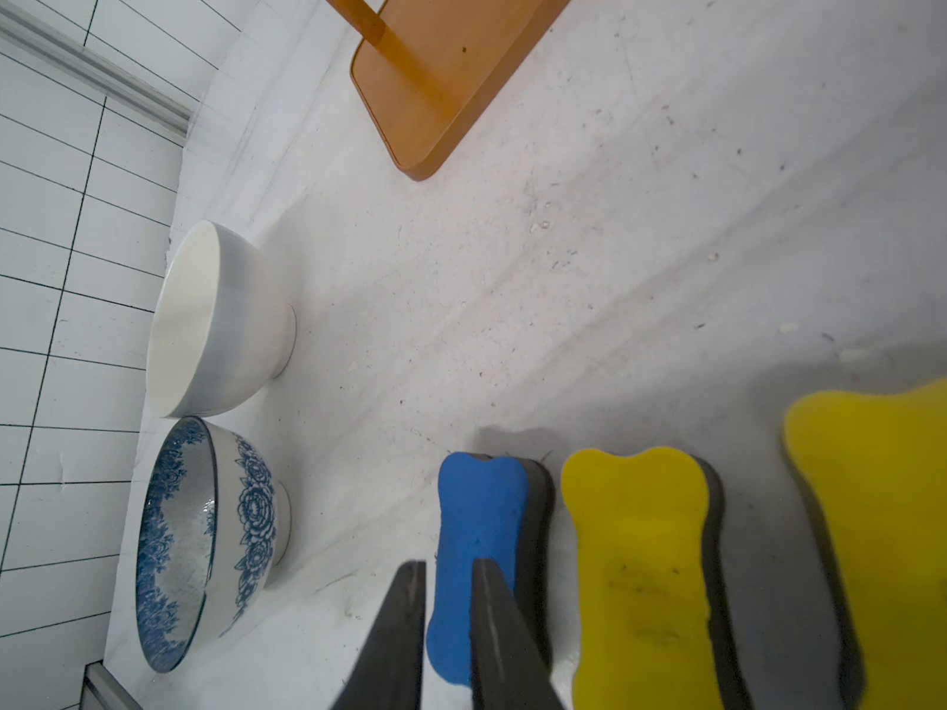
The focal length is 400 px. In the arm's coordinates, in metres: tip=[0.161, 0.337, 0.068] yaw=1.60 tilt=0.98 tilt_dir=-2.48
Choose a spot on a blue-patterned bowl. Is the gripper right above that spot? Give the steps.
Blue-patterned bowl: at (254, 522)
Where the gripper would land: (540, 556)
Error right in the image ≈ -0.144 m
Error up in the image ≈ 0.000 m
Image right, in the arm's axes = (cos(yaw), sin(yaw)) = (cos(1.60), sin(1.60)) = (-0.029, 1.000)
Image up, in the arm's axes = (-sin(yaw), cos(yaw)) = (-1.000, -0.029)
Move = error right · image right + error up · image up = -0.144 · (-0.029, 1.000) + 0.000 · (-1.000, -0.029) = (0.004, -0.144) m
New position = tip + move = (0.161, 0.337) + (0.004, -0.144) = (0.165, 0.193) m
Length of the move = √(0.004² + (-0.144)²) = 0.144 m
Lined up (within 0.02 m)? 0.144 ≥ 0.02, so no
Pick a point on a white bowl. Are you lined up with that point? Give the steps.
White bowl: at (220, 320)
Where the gripper would land: (540, 556)
Error right in the image ≈ -0.160 m
Error up in the image ≈ 0.097 m
Image right, in the arm's axes = (cos(yaw), sin(yaw)) = (cos(1.60), sin(1.60)) = (-0.029, 1.000)
Image up, in the arm's axes = (-sin(yaw), cos(yaw)) = (-1.000, -0.029)
Move = error right · image right + error up · image up = -0.160 · (-0.029, 1.000) + 0.097 · (-1.000, -0.029) = (-0.092, -0.163) m
New position = tip + move = (0.161, 0.337) + (-0.092, -0.163) = (0.069, 0.174) m
Length of the move = √((-0.092)² + (-0.163)²) = 0.187 m
Lined up (within 0.02 m)? 0.187 ≥ 0.02, so no
